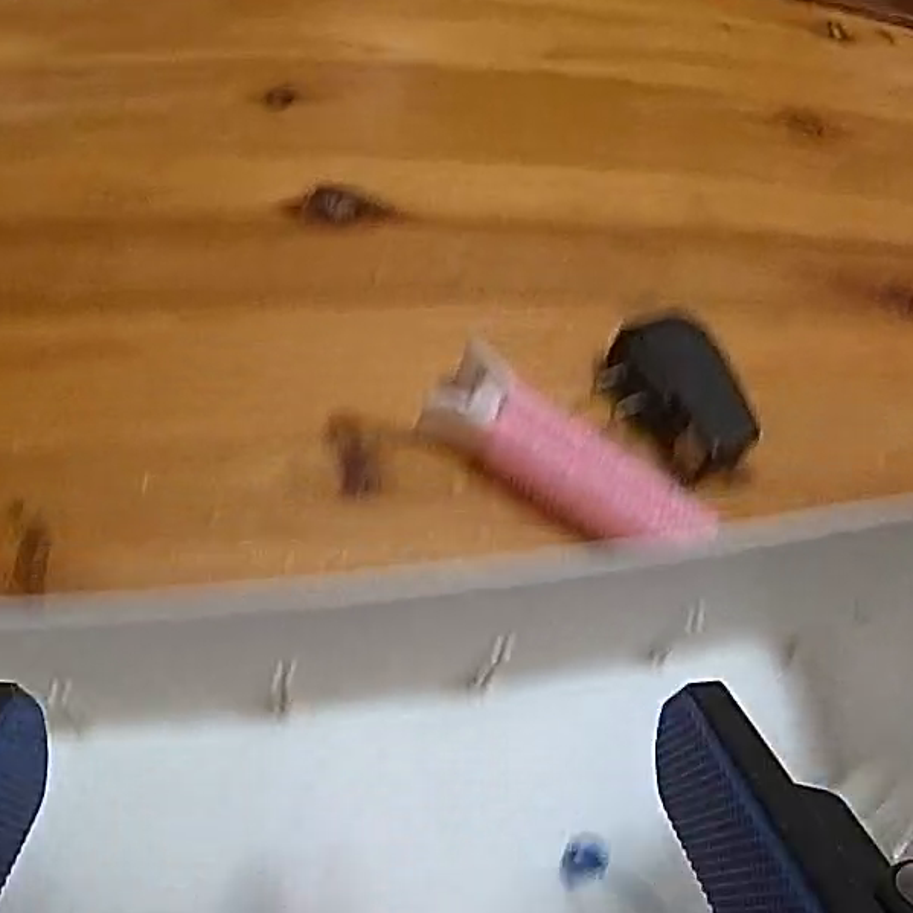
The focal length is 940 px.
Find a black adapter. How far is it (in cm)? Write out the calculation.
Pixel: (683, 397)
Opposite edges: (618, 329), (748, 459)
Span in the image = sqrt((748 - 618)^2 + (459 - 329)^2) = 184 px
Real span: about 6.4 cm
Depth = focal length * real span / span in the image = 940 * 6.4 / 184 = 32.7 cm
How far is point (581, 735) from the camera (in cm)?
27.0
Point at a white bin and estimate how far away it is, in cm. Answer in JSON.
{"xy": [874, 558], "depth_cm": 23.5}
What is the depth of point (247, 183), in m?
0.369
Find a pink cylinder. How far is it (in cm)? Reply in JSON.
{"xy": [570, 465], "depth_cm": 29.5}
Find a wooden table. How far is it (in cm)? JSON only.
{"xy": [340, 191], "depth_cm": 37.1}
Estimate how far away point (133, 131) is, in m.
0.380
